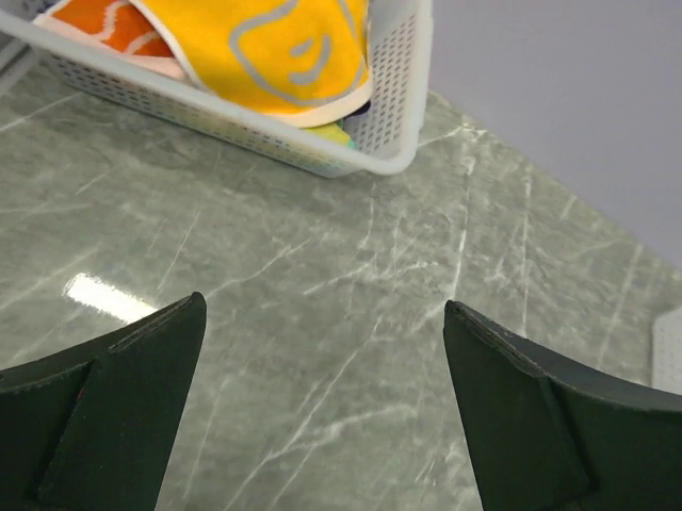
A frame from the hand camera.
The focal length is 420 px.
- What's the depth of the spot at (x=240, y=290) in this frame in cm? Return JSON.
- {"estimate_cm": 38.7}
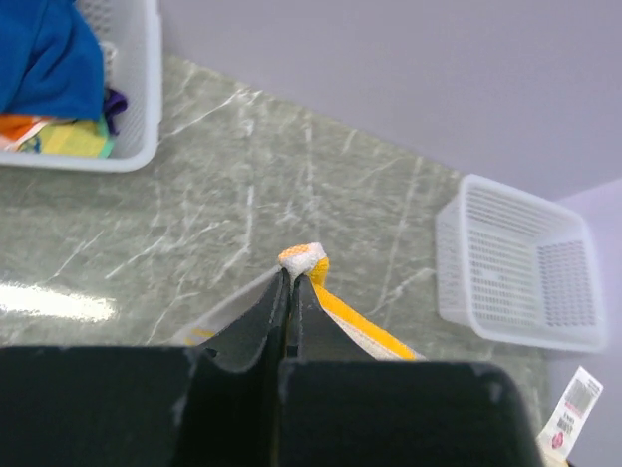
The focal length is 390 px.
- What's the depth of the spot at (x=65, y=177) in this frame in cm? Return JSON.
- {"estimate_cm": 46.1}
